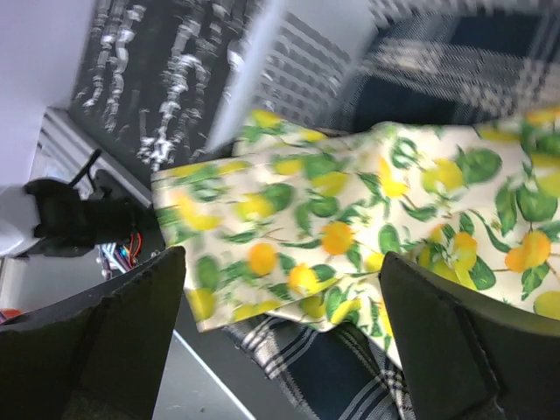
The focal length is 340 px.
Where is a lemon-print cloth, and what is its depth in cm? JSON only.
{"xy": [350, 219], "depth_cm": 22.9}
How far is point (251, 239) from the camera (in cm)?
21.9
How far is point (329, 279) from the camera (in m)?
0.233
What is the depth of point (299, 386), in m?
0.219
